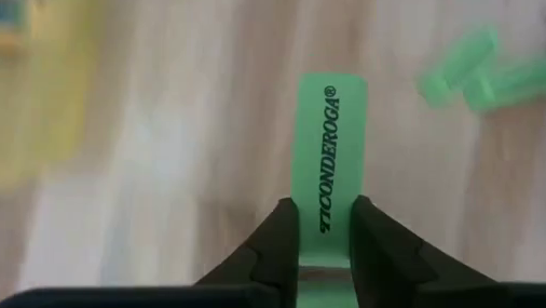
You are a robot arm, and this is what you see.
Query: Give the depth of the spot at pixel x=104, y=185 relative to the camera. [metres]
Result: 0.22
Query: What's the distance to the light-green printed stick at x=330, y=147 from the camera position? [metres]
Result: 0.09
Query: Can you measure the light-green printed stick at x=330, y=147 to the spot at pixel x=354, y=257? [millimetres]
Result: 28
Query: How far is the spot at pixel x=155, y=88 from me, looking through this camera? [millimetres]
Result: 219
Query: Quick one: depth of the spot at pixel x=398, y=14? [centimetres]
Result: 23
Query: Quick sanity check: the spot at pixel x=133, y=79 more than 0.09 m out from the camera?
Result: yep
